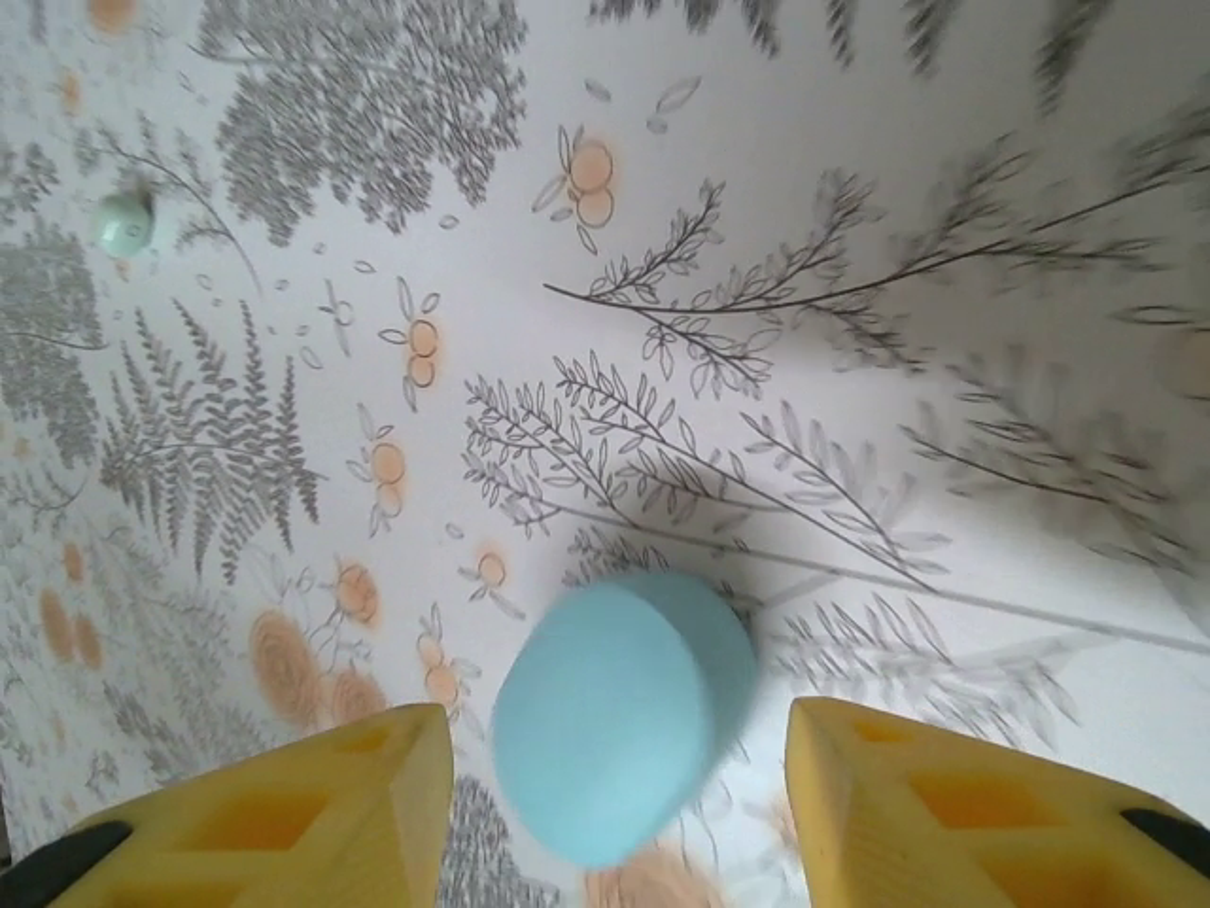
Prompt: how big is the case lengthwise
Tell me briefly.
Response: End to end, the case spans about 2.3 in.

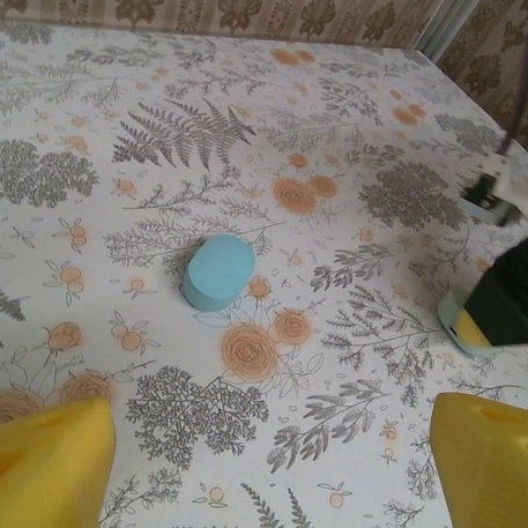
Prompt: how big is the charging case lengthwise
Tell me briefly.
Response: End to end, the charging case spans about 2.4 in.

